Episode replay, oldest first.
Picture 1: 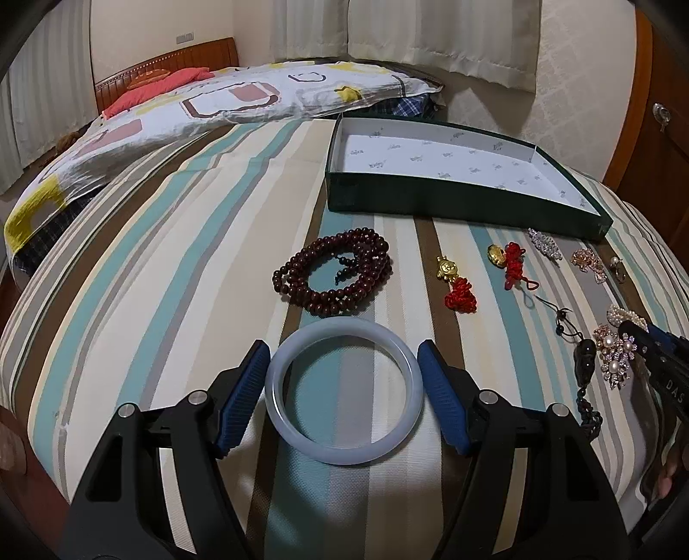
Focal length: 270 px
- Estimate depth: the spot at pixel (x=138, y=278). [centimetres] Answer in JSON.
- {"estimate_cm": 16.1}
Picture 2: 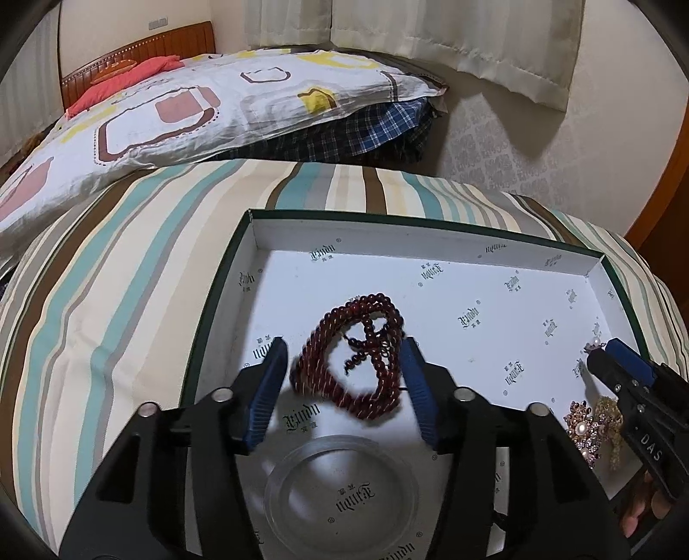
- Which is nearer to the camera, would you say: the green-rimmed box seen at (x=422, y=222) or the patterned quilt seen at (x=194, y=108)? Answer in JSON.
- {"estimate": "green-rimmed box"}
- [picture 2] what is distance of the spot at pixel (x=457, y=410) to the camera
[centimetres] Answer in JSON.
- {"estimate_cm": 6.9}
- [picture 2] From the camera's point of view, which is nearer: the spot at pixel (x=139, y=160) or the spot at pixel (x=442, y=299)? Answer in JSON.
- {"estimate": "spot at pixel (x=442, y=299)"}
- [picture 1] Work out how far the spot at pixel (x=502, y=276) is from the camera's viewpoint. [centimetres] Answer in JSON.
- {"estimate_cm": 17.0}
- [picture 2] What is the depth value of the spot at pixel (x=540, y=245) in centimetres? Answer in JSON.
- {"estimate_cm": 17.2}
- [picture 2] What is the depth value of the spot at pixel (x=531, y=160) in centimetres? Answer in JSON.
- {"estimate_cm": 58.1}
